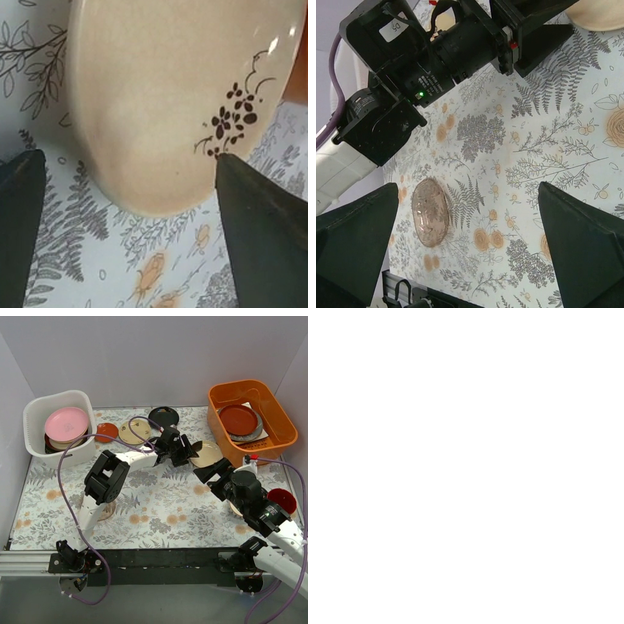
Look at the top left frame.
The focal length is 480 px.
Q1. For pixel [281, 36] and pixel [133, 34], which is farther from the camera?
(a) pixel [281, 36]
(b) pixel [133, 34]
A1. (a)

Q2. is pixel [24, 204] nearer to camera compared to pixel [126, 44]
(a) Yes
(b) No
A2. (a)

Q3. Tell me: pixel [208, 54] or pixel [297, 306], which is nearer the camera?
(a) pixel [208, 54]
(b) pixel [297, 306]
A3. (b)

Q4. What's the z-distance of pixel [254, 109] from the camera?
(a) 36.2 cm
(b) 23.5 cm
A4. (b)

Q5. How far is pixel [281, 36] from pixel [24, 204]?
(a) 35.6 cm
(b) 23.9 cm
(c) 16.0 cm
(d) 10.7 cm
A5. (c)

